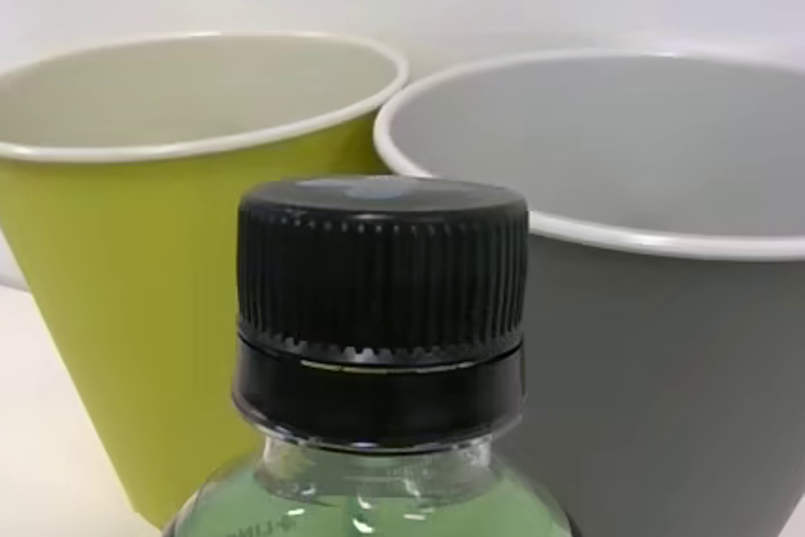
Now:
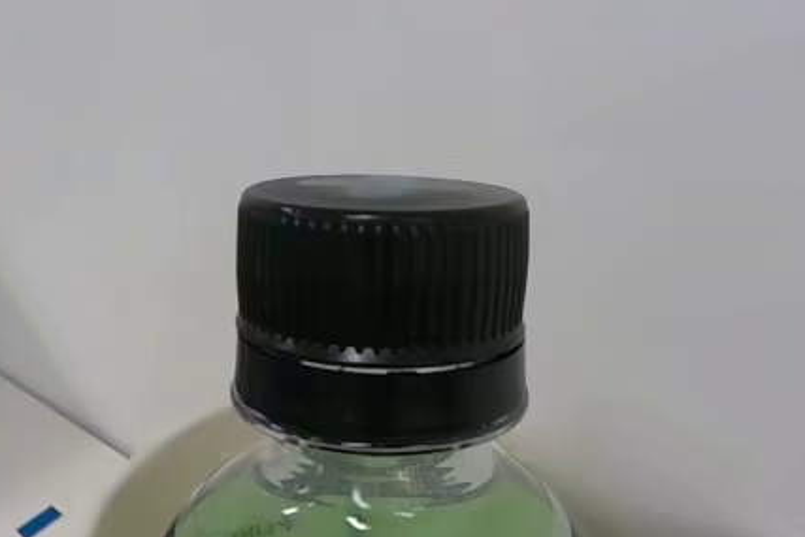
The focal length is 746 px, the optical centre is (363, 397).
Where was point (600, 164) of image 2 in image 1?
out of view
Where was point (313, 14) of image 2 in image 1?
out of view
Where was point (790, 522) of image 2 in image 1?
[615, 8]
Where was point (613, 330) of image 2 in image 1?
out of view
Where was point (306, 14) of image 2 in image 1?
out of view
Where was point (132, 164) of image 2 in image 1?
out of view
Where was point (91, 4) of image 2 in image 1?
out of view
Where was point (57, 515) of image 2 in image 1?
out of view
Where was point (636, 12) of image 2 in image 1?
out of view
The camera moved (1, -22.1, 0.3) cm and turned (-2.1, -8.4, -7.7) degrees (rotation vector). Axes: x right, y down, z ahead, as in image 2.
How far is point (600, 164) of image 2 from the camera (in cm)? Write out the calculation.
Same point in image 1: out of view, so can't triangulate
Depth ≈ 27.3 cm
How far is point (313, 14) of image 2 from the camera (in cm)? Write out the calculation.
Same point in image 1: out of view, so can't triangulate
Depth ≈ 31.5 cm
